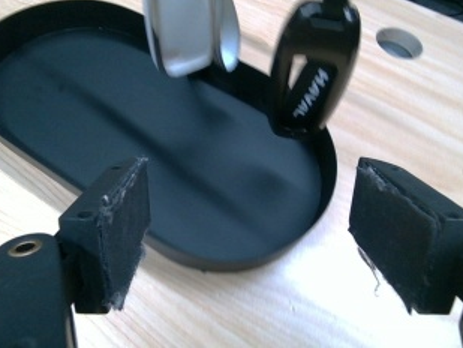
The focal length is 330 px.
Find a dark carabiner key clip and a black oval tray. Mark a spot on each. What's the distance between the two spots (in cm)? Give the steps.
Dark carabiner key clip: at (322, 29), depth: about 16.8 cm
Black oval tray: at (65, 87), depth: about 27.1 cm
Gap in the image plane: about 18.4 cm
Depth gap = 27.1 - 16.8 = 10.3 cm
Total distance = sqrt(gap in the image plane^2 + depth gap^2) = sqrt(18.4^2 + 10.3^2) = 21.1 cm
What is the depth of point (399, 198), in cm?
7.9
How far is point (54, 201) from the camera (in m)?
0.22
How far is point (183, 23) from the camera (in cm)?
20.3
